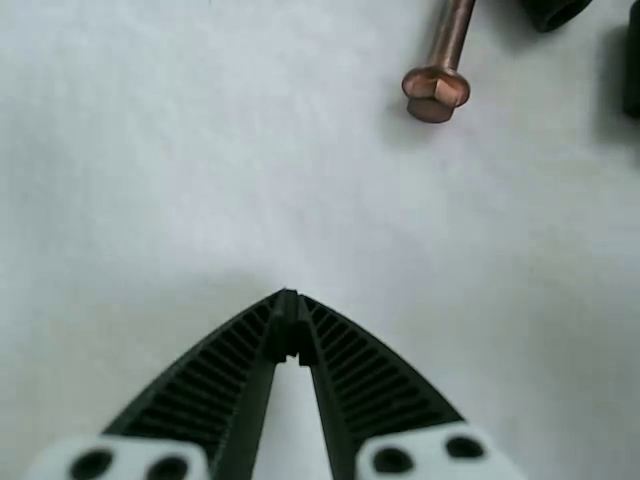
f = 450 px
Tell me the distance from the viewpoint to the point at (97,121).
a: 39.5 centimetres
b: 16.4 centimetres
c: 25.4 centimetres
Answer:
b
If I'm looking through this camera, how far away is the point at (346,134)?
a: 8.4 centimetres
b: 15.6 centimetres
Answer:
b
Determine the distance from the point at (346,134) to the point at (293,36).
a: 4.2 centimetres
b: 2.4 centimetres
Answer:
a
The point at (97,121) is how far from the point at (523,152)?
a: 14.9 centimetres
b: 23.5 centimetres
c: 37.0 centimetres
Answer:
a
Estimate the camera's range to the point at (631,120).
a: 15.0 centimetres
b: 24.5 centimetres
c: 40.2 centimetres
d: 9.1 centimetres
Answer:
a
